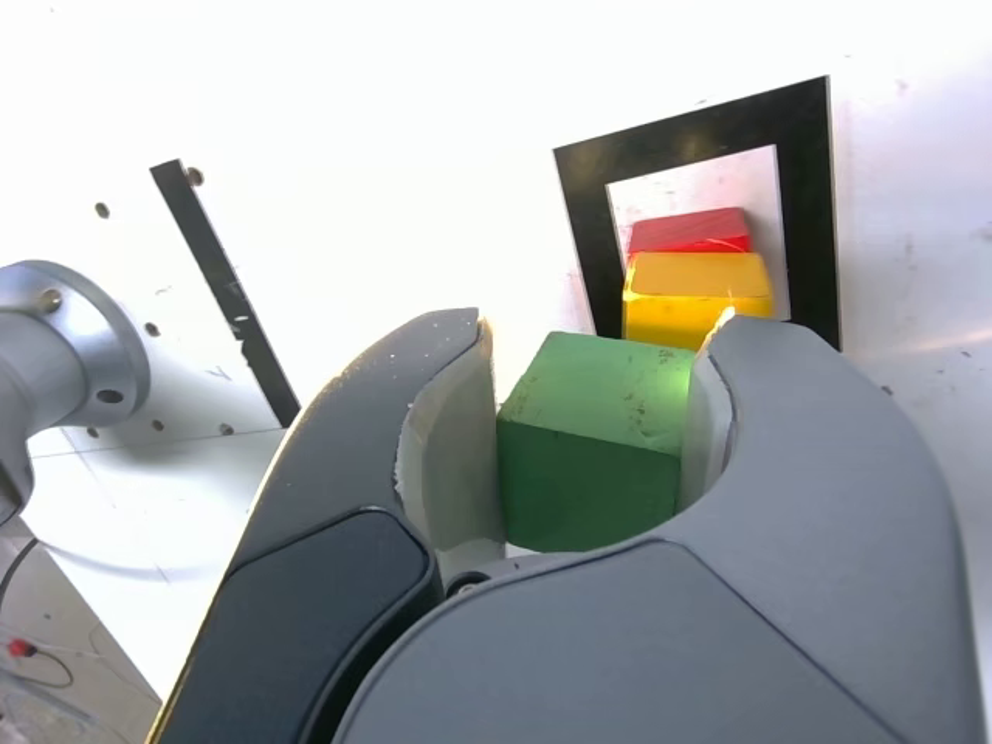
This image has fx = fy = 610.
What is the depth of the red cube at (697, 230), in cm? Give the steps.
Real size ~ 4.3 cm
Endpoints: (631, 232), (747, 229)
Size in the image = sqrt((747 - 631)**2 + (232 - 229)**2) = 116 px
Depth = focal length * real size / size in the image = 610 * 4.3 / 116 = 22.6 cm
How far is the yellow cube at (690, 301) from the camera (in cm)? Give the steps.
Real size ~ 3.9 cm
Endpoints: (623, 301), (772, 301)
Size in the image = 772 - 623 = 149 px
Depth = focal length * real size / size in the image = 610 * 3.9 / 149 = 16.0 cm
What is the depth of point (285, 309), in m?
0.308
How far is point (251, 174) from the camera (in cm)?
27.7
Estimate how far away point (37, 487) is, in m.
0.443
